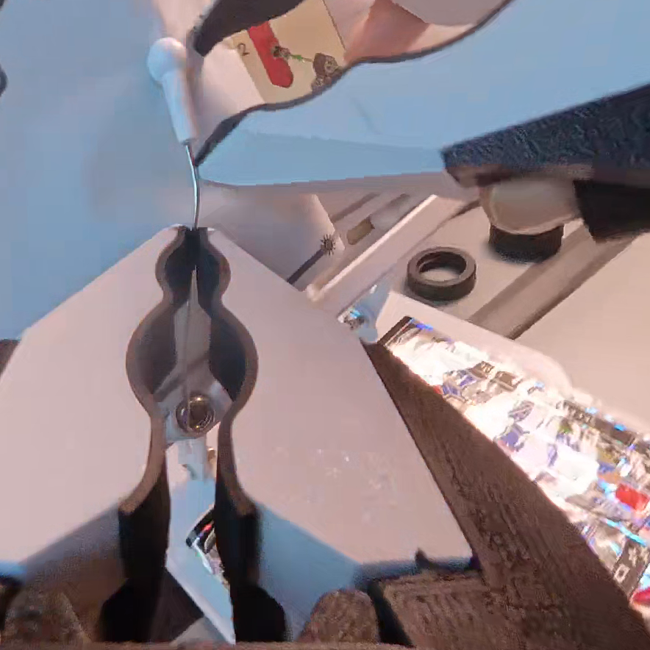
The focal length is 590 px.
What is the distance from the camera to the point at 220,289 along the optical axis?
0.108m

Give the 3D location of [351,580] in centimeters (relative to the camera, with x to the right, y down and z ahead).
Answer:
(0.2, 2.7, 6.8)

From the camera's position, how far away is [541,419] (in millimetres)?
339

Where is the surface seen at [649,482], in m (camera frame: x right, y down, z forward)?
(0.140, 0.070, 0.314)

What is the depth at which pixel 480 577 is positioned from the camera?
70 millimetres

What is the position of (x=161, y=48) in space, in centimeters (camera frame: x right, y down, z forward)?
(-4.0, -6.8, 13.6)

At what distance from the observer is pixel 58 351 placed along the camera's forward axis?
8.7cm

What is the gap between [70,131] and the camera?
13.0 centimetres

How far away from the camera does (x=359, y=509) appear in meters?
0.074

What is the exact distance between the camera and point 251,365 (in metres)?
0.093

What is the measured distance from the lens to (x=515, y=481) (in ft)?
0.269

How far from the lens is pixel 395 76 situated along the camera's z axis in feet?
0.355
